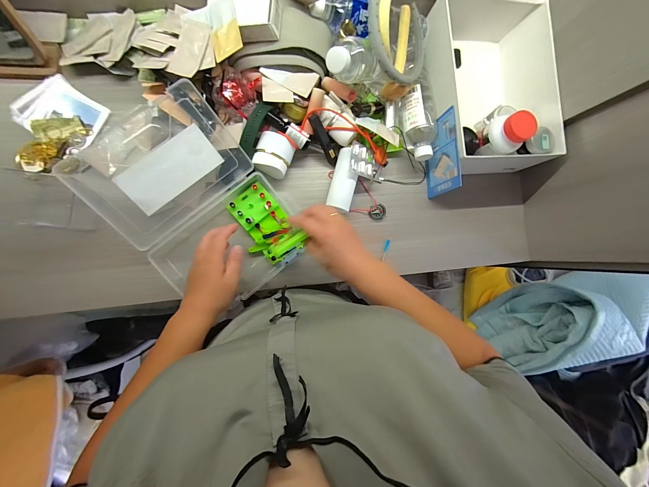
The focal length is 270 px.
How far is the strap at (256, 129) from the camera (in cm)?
46.0
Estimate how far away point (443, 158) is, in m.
0.509
